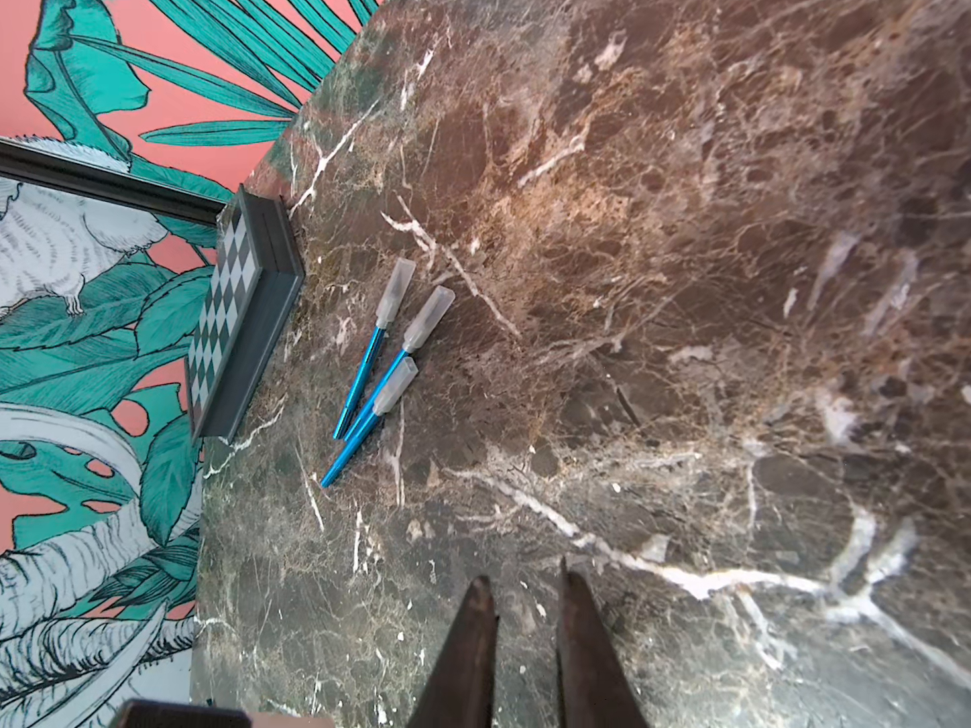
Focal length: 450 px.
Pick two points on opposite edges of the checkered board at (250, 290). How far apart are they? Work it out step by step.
Real size: about 25.3 cm
Opposite edges: (218, 436), (271, 200)
Apparent size = sqrt((271 - 218)^2 + (436 - 200)^2) = 242 px
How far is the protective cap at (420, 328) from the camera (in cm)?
28.2
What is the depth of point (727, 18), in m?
0.166
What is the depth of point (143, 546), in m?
0.585
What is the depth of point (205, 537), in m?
0.568
